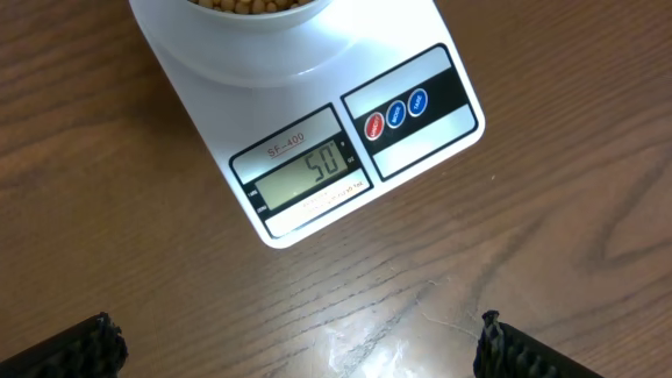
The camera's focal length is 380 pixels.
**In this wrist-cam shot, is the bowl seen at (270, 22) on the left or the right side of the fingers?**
Left

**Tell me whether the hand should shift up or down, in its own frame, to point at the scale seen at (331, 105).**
Up

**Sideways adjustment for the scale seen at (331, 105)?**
Right 0.7 in

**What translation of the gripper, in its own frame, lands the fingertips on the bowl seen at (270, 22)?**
Left 0.6 in / up 2.9 in / forward 4.7 in

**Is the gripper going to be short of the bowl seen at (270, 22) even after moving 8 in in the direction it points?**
Nope

